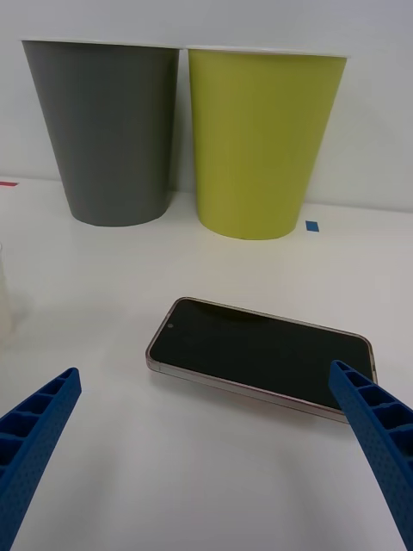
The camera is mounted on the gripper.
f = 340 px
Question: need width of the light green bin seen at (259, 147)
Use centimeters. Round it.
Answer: 17 centimeters wide.

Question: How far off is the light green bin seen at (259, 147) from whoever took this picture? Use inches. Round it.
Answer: About 16 inches.

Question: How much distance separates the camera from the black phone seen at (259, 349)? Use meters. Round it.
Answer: About 0.25 meters.

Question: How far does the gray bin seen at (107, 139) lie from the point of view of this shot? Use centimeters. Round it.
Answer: 43 centimeters or so.

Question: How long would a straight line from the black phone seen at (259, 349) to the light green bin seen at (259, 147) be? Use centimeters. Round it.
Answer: 26 centimeters

